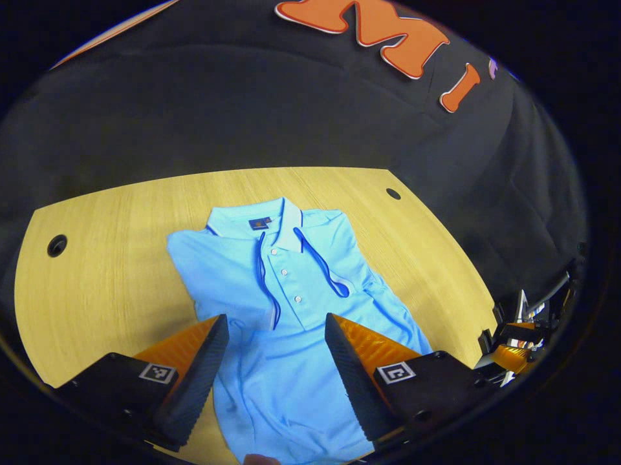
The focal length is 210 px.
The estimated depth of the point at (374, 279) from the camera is 32.5 cm.
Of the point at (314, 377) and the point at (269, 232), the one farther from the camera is the point at (269, 232).
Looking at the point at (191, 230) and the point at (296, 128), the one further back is the point at (296, 128).
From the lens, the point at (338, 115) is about 36.7 cm away.
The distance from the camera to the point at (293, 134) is 37.8 cm.
